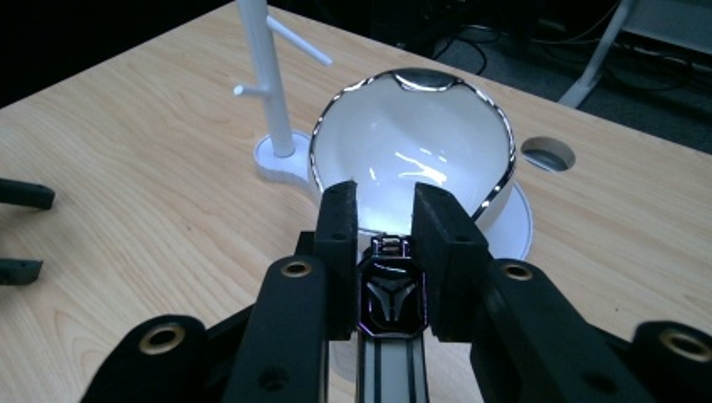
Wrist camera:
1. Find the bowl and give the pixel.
<410, 146>
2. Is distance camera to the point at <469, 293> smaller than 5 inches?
yep
